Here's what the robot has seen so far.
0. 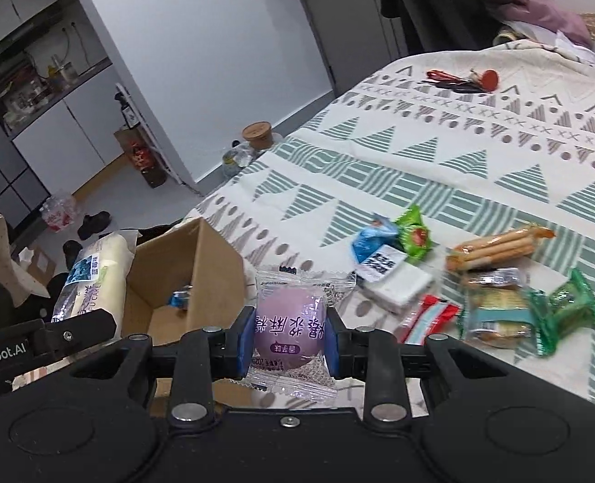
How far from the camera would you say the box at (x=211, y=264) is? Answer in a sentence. I'd estimate 32 cm.
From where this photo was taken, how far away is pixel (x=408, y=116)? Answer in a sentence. It's roughly 53 cm from the lens.
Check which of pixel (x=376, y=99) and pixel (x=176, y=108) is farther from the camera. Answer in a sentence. Pixel (x=176, y=108), it's more distant.
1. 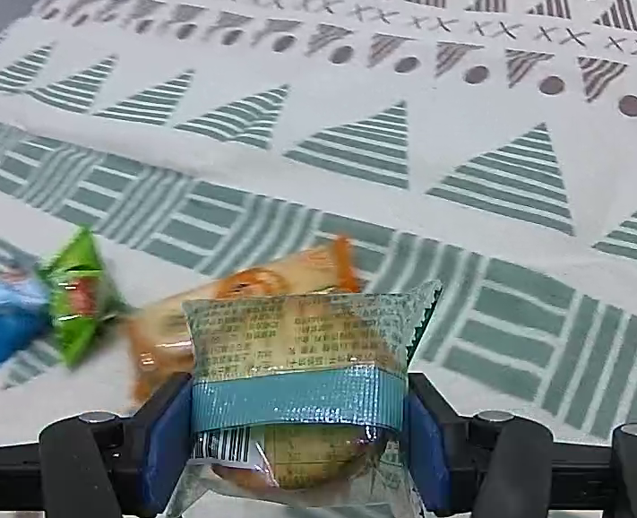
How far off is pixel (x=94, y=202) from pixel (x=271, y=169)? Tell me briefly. Roughly 11 cm in a straight line.
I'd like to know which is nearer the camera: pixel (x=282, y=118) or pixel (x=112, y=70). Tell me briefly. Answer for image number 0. pixel (x=282, y=118)
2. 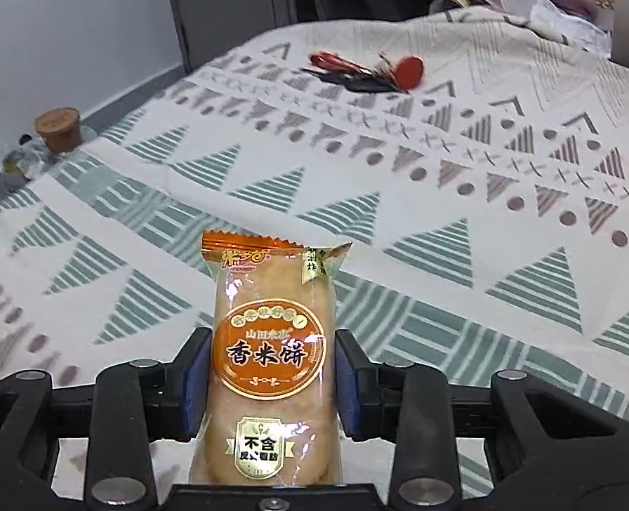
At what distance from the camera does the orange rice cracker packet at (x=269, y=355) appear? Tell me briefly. Estimated at 13 cm.
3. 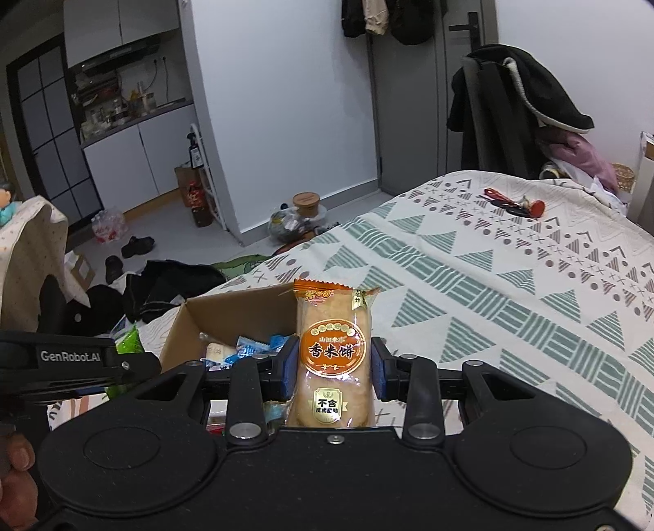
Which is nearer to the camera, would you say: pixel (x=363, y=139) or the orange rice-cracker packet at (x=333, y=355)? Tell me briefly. Should be the orange rice-cracker packet at (x=333, y=355).
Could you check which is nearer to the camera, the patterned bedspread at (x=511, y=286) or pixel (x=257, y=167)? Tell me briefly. The patterned bedspread at (x=511, y=286).
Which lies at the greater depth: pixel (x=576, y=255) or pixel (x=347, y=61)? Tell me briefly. Pixel (x=347, y=61).
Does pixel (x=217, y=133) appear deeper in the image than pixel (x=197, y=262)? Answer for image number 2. Yes.
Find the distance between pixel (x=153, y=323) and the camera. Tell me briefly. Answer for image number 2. About 37 cm.
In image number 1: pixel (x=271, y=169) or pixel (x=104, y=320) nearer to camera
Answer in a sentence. It looks like pixel (x=104, y=320) is nearer.
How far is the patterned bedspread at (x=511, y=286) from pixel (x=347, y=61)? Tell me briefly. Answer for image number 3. About 149 cm.
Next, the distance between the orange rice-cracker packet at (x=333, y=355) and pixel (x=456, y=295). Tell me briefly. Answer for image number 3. Around 34 cm, point to point.
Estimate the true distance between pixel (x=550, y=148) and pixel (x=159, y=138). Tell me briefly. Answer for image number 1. About 23 cm apart.
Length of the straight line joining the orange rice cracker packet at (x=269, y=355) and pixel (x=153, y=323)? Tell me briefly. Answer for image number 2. Straight line: 27 cm.
